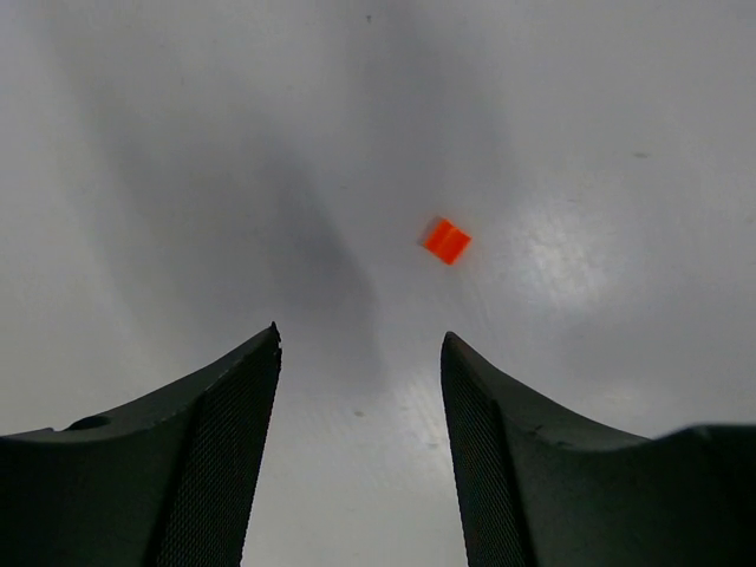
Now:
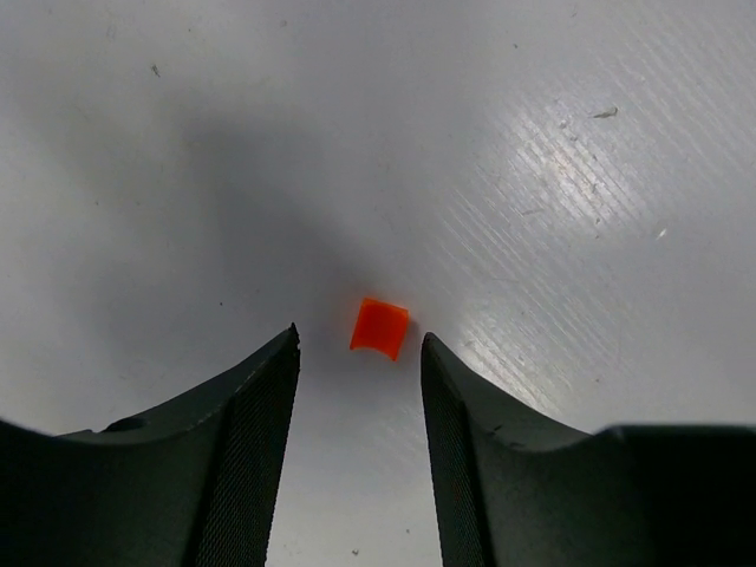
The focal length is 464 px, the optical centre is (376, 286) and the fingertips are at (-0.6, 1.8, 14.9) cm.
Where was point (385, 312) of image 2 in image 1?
[451, 227]
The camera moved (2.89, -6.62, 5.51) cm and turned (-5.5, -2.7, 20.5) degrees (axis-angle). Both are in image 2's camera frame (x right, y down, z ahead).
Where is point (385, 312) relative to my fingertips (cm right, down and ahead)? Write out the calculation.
In image 1: (451, 227)
Lens distortion: small
Corrected for the turn = (451, 227) rotated by (5.5, 2.7, -20.5) degrees = (441, 154)
Parallax in y = 154 - 312 = -158 px
Pixels from centre = 154 - 286 = -132 px
Depth = (focal length * move down - pixels from centre * move ahead) / parallax = (464 * (-6.62) - (-132) * 5.51) / (-158) = (-3071.68 - (-727.32)) / (-158) = -2344.36 / (-158) = 14.8 cm
Right of the camera = (x - centre x) * depth / focal length = (385 - 376) * 14.8 / 464 = 0.3 cm
Down from the camera = (y - centre y) * depth / focal length = (312 - 286) * 14.8 / 464 = 0.8 cm
Offset = (right, down, depth) - fingertips = (0.3, 0.8, 14.8) - (-0.6, 1.8, 14.9) = (0.9, -1.0, -0.1) cm
Would the fingertips close on that exact spot? maybe
